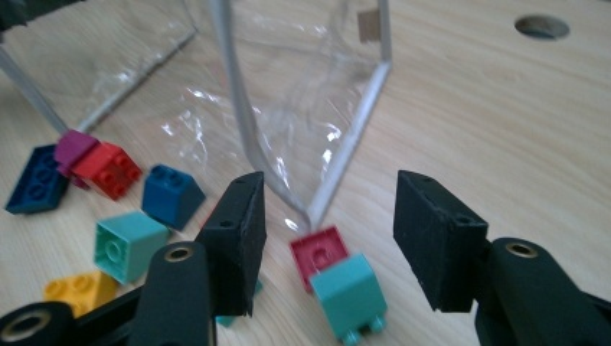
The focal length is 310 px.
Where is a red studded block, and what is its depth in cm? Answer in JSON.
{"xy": [107, 169], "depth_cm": 22.7}
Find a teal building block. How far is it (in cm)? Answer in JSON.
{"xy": [345, 284], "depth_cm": 15.5}
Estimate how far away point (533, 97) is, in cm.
26.3
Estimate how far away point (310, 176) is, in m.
0.237
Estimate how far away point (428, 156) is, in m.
0.238
